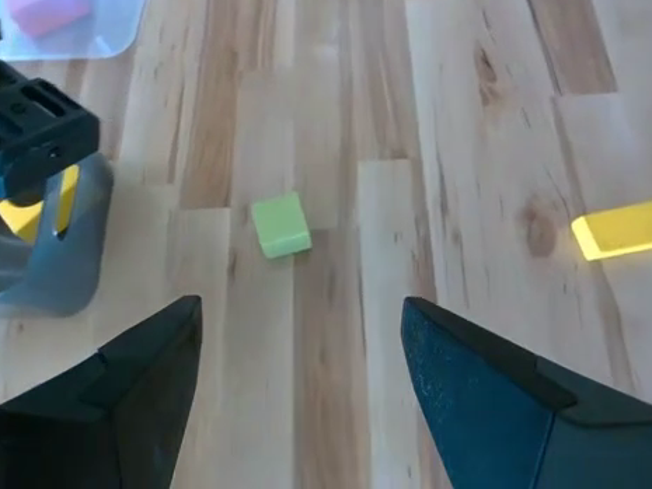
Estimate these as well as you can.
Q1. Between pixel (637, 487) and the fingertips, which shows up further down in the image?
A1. Pixel (637, 487).

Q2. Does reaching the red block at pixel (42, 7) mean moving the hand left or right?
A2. Left.

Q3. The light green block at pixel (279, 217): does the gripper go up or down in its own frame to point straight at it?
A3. Down.

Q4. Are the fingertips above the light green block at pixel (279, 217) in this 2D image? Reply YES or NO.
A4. NO.

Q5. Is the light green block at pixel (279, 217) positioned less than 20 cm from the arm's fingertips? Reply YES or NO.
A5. YES.

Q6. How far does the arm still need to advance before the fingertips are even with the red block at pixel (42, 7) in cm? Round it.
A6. Around 32 cm.

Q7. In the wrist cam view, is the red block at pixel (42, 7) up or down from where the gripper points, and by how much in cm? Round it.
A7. Up 11 cm.

